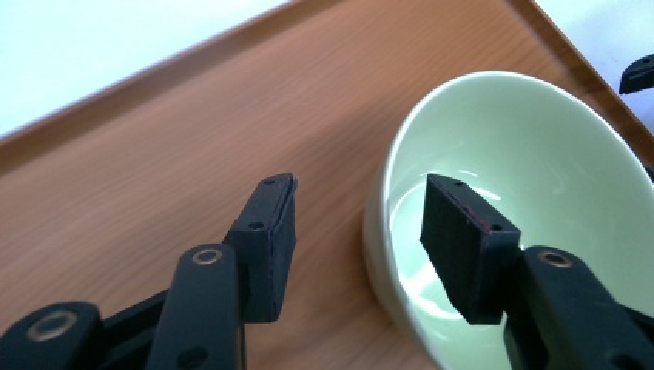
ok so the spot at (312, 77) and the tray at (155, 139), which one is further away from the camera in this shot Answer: The spot at (312, 77)
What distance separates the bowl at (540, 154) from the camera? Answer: ~15.4 cm
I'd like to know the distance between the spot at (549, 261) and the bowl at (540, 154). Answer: ~10.5 cm
